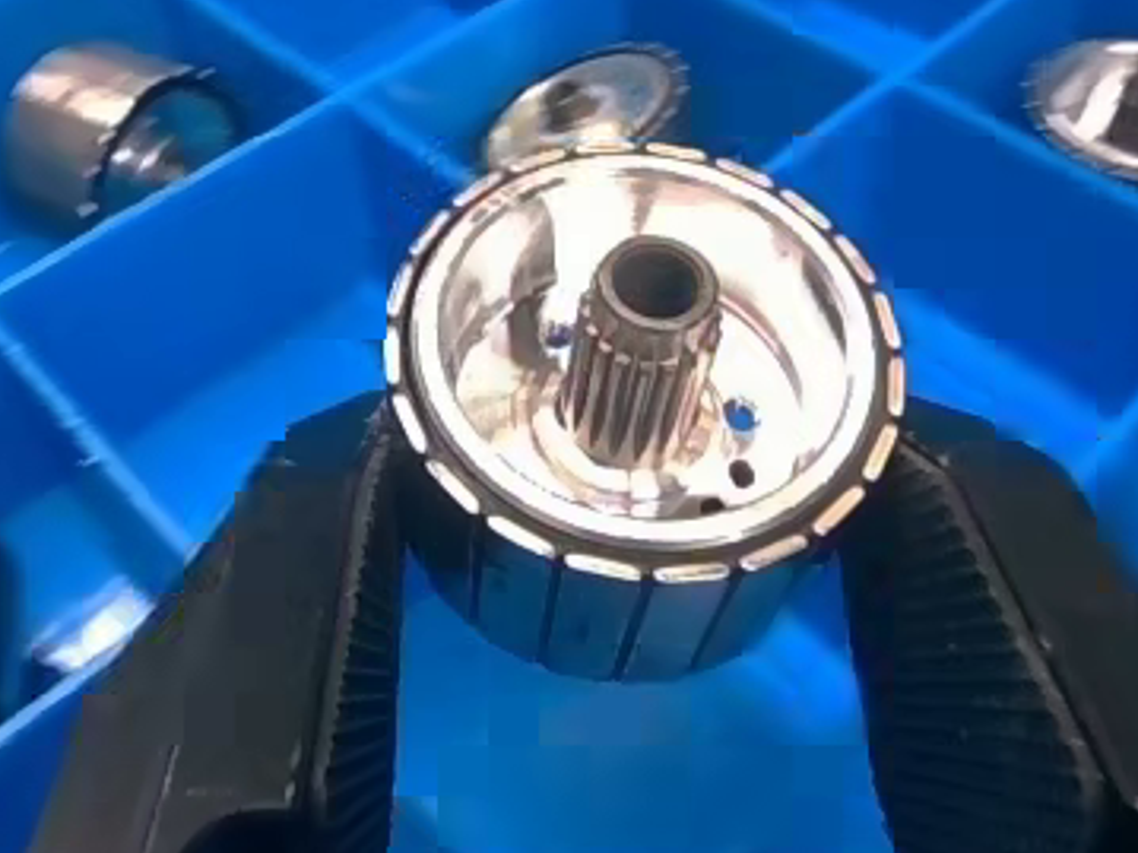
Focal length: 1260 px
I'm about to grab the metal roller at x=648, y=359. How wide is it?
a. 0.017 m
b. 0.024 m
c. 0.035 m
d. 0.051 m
c

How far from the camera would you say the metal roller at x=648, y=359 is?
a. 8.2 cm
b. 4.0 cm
a

